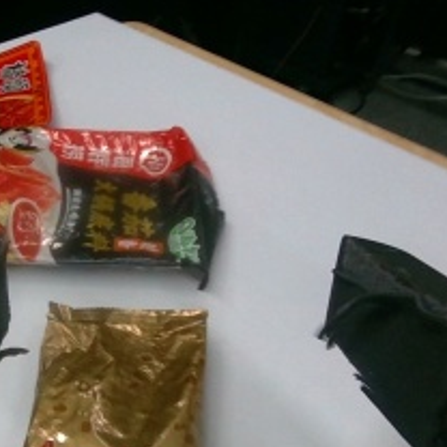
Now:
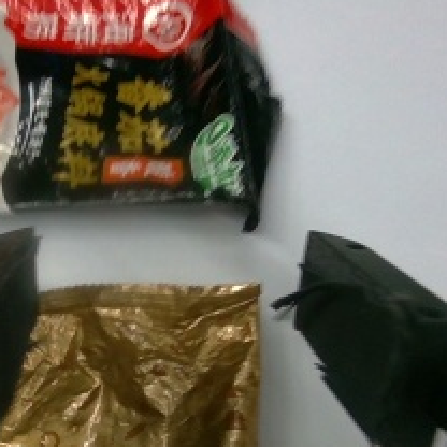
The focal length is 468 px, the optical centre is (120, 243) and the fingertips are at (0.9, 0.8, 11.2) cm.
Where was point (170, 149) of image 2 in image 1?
[155, 236]
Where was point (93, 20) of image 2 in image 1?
[107, 152]
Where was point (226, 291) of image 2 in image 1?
[189, 313]
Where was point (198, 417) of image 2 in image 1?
[169, 380]
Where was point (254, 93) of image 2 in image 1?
[208, 207]
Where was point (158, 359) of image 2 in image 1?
[145, 352]
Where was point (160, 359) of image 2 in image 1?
[146, 353]
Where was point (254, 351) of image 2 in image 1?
[202, 348]
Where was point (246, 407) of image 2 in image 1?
[197, 375]
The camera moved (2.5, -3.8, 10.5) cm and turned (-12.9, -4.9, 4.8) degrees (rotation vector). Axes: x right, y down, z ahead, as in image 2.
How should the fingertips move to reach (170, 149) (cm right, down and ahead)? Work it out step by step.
Match in image 1: (155, 236)
Lens distortion: small
Corrected for the turn = (155, 236) rotated by (12.9, 4.9, -4.8) degrees = (192, 123)
Disparity in y = 123 - 149 = -26 px
Pixels from centre = 123 - 243 = -120 px
Depth = (focal length * move down - pixels from centre * move ahead) / disparity = (468 * (-3.8) - (-120) * 10.5) / (-26) = (-1778.4 - (-1260)) / (-26) = -518.4 / (-26) = 19.9 cm
Right of the camera = (x - centre x) * depth / focal length = (170 - 120) * 19.9 / 468 = 2.1 cm
Down from the camera = (y - centre y) * depth / focal length = (149 - 243) * 19.9 / 468 = -4.0 cm
From the fingertips = (right, down, depth) - fingertips = (2.1, -4.0, 19.9) - (0.9, 0.8, 11.2) = (1.2, -4.8, 8.7) cm
Would the fingertips close on that exact spot? no
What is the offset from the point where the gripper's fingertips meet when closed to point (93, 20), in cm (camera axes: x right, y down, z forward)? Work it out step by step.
Match in image 1: (107, 152)
Lens distortion: small
Corrected for the turn = (107, 152) rotated by (12.9, 4.9, -4.8) degrees = (135, 35)
Disparity in x = 135 - 93 = 42 px
Pixels from centre = 135 - 120 = 15 px
Depth = (focal length * move right - pixels from centre * move ahead) / disparity = (468 * 2.5 - 15 * 10.5) / 42 = (1170 - 157.5) / 42 = 1012.5 / 42 = 24.1 cm
Right of the camera = (x - centre x) * depth / focal length = (93 - 120) * 24.1 / 468 = -1.4 cm
Down from the camera = (y - centre y) * depth / focal length = (20 - 243) * 24.1 / 468 = -11.5 cm
From the fingertips = (right, down, depth) - fingertips = (-1.4, -11.5, 24.1) - (0.9, 0.8, 11.2) = (-2.3, -12.3, 12.9) cm
Would the fingertips close on that exact spot? no
